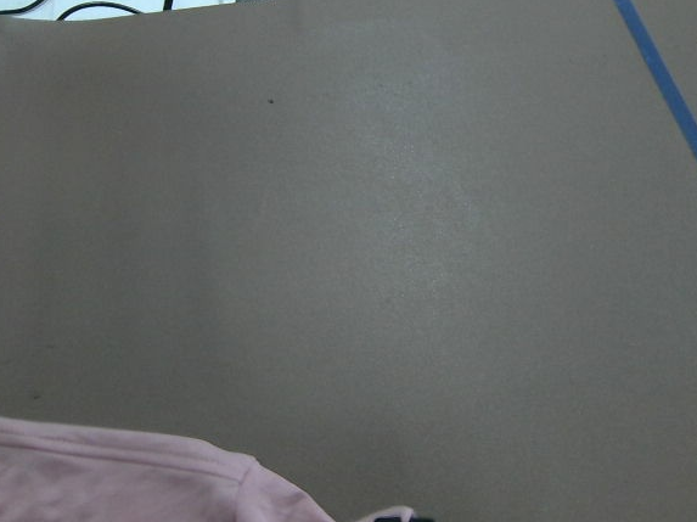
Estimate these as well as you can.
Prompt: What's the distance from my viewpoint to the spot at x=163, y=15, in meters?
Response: The spot at x=163, y=15 sits about 0.326 meters away.

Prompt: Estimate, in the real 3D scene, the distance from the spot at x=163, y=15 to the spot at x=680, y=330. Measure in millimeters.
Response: 318 millimeters or so.

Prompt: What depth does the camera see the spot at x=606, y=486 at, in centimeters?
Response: The camera is 21.8 centimeters from the spot at x=606, y=486.

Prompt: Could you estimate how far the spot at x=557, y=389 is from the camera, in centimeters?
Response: The camera is 23.4 centimeters from the spot at x=557, y=389.

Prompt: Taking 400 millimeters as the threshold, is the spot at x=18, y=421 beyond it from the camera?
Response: No.

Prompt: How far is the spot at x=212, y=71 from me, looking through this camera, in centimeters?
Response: 30.8 centimeters, roughly.

